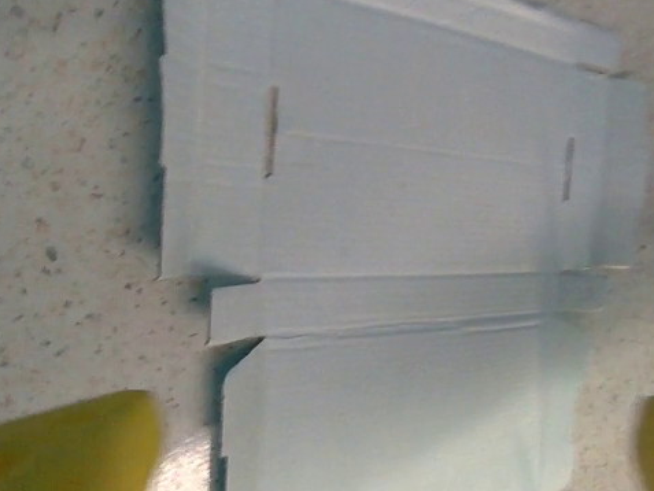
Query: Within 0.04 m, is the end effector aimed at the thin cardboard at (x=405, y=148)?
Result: yes
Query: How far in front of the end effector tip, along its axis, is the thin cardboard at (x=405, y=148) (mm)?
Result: approximately 194 mm
